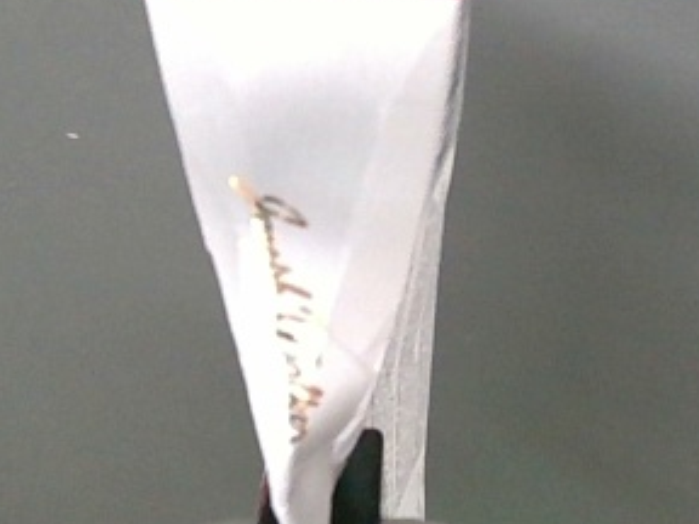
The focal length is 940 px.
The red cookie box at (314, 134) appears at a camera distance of 13 cm.
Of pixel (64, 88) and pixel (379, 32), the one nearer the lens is pixel (379, 32).
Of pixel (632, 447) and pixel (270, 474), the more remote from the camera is pixel (632, 447).
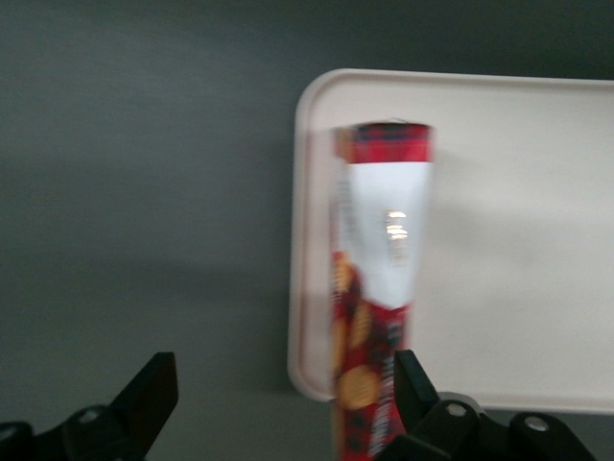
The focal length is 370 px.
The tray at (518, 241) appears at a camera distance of 30 cm.
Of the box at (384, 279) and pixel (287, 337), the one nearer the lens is the box at (384, 279).
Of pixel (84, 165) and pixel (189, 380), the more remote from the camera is pixel (189, 380).
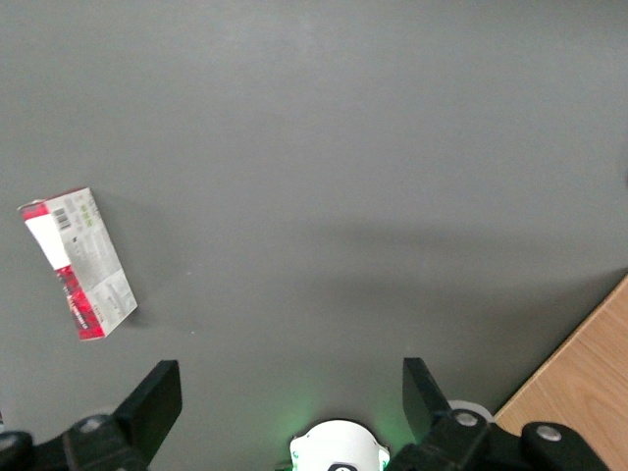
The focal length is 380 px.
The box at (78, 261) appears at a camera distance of 54 cm.
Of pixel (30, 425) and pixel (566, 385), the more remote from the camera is pixel (30, 425).
